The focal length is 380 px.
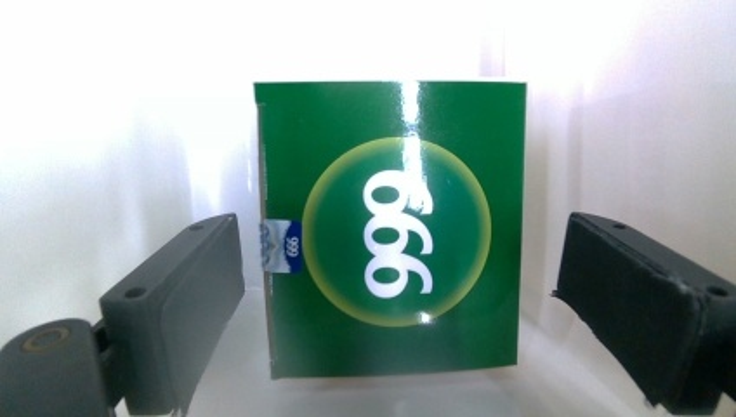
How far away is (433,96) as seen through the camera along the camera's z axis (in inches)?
3.96

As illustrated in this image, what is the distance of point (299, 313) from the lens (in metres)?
0.106

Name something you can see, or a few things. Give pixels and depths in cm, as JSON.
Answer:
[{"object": "box", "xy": [391, 235], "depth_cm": 10.5}]

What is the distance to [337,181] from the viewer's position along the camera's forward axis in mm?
102

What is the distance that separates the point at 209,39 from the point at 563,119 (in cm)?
17.4

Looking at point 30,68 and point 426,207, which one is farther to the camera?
point 30,68

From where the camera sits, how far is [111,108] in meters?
0.180

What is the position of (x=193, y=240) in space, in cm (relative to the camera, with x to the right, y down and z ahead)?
(-3.8, 0.7, 8.2)

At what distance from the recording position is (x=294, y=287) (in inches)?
4.14

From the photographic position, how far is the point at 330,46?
0.582 feet

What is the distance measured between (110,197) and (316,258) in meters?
0.140

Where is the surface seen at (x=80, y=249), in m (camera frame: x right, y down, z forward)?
(-0.143, 0.021, 0.187)

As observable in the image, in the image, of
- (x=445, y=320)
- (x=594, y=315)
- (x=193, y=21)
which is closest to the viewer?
(x=594, y=315)

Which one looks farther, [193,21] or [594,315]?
[193,21]

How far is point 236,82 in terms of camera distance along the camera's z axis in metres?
0.179

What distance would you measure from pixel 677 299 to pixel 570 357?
0.158 m

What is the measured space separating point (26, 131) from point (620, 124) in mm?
288

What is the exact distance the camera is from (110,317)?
6.2 centimetres
